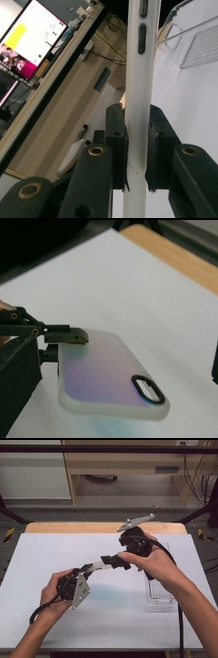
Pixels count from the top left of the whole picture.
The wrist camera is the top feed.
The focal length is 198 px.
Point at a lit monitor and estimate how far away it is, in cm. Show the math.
Location: (31, 38)
Opposite edges: (8, 69), (50, 12)
Size in the image = √((50 - 8)² + (69 - 12)²) = 71 px
Real size ≈ 60.9 cm
Depth = focal length × real size / size in the image = 198 × 60.9 / 71 = 169.8 cm
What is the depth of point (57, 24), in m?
1.723
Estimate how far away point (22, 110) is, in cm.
143.6
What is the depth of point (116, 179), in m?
0.080
